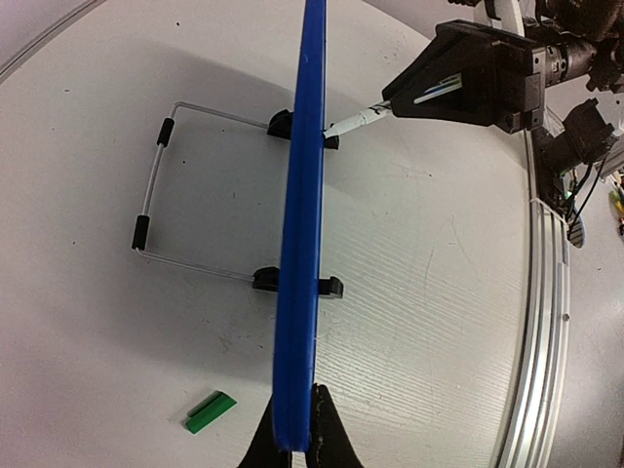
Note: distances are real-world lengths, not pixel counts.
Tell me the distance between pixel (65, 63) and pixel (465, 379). 569 mm
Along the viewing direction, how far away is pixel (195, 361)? 230 mm
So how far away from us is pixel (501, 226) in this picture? 389 mm
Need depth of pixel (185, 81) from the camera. 325 mm
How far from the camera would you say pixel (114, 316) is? 222 mm
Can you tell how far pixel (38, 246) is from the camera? 219 mm
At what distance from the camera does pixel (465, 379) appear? 290 mm
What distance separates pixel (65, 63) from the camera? 290 mm
